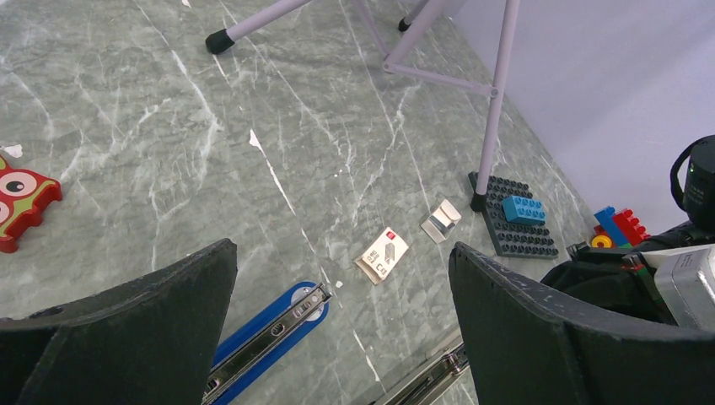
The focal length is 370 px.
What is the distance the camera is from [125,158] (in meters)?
0.287

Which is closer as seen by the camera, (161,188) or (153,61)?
(161,188)

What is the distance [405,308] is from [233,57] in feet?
1.072

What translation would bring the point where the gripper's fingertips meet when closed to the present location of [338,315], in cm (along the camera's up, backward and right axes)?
(-7.8, -16.4, -1.0)

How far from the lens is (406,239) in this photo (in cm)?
40.2

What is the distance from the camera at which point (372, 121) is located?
0.476m

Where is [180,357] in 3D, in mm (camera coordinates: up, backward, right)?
(-43, -102, -49)

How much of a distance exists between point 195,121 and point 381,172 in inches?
8.21

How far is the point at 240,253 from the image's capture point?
297 millimetres

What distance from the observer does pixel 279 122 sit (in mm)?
391

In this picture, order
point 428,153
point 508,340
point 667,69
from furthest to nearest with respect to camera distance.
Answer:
point 667,69
point 428,153
point 508,340

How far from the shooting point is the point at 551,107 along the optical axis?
2.420 feet

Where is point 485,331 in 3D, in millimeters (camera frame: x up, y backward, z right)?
(-37, -107, 38)

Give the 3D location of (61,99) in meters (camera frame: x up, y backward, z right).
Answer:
(0.083, -0.283, -0.233)

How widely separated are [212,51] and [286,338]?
1.000ft

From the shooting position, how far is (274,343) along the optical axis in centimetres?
24.7

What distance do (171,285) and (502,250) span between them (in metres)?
0.443

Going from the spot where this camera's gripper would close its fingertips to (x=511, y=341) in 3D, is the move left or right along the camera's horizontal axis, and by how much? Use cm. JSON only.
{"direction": "right", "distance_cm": 4.4}

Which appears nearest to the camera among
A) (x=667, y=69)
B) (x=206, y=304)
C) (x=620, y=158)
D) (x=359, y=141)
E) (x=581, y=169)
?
(x=206, y=304)

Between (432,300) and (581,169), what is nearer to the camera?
(432,300)

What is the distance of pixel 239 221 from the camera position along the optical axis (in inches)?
12.23

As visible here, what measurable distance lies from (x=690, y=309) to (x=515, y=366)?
194mm

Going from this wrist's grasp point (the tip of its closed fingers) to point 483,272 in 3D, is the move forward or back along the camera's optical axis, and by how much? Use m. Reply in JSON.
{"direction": "back", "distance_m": 0.041}

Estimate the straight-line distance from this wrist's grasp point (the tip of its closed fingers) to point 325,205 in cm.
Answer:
21.9

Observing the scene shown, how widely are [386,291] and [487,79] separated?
0.583 metres

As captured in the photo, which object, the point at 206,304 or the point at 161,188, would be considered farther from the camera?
the point at 161,188

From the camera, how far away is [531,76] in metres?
0.753
